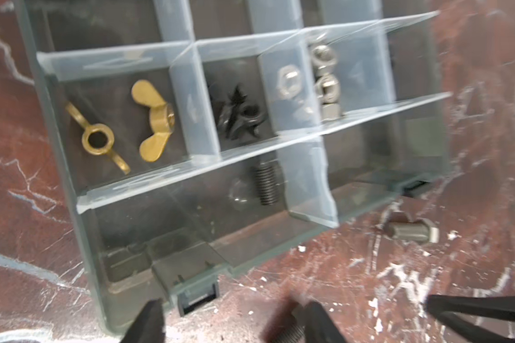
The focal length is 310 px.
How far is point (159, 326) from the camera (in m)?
0.087
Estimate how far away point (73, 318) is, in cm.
18.9
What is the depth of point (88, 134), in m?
0.179
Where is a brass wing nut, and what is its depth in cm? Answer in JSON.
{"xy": [145, 94], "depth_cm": 19.8}
